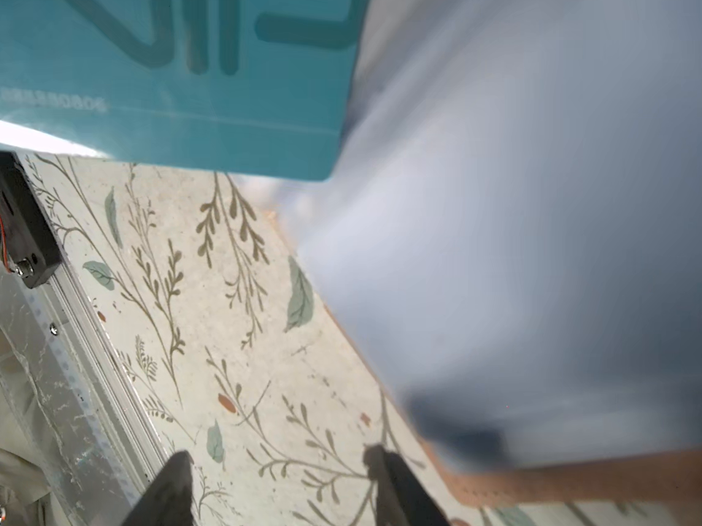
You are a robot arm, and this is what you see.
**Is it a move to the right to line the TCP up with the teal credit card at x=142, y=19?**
No.

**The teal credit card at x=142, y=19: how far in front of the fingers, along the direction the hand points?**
14mm.

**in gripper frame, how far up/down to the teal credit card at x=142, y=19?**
88mm up.

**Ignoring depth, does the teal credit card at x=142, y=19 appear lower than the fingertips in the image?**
No.

